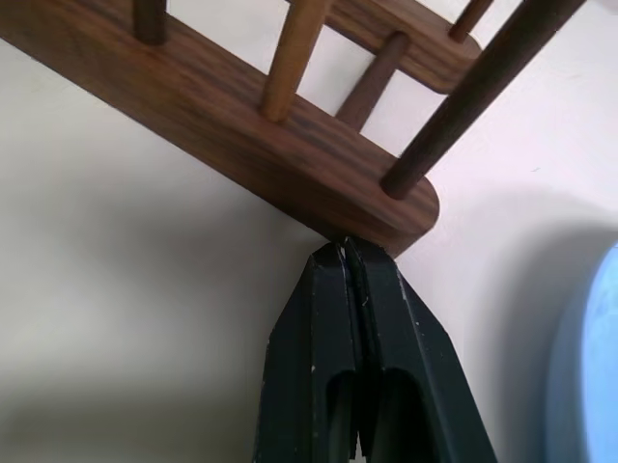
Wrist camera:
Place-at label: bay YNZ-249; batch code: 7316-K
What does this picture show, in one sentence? A black gripper points at the rounded end of a dark wooden rack with round pegs on a white surface, with part of a light blue object at the right.
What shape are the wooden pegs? Long, thin cylinders
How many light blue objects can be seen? One
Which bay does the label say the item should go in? YNZ-249
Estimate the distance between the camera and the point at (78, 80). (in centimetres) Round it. 11
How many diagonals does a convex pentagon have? A convex pentagon has five diagonals.
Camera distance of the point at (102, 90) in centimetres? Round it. 10
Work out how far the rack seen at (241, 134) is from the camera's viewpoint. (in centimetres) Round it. 9
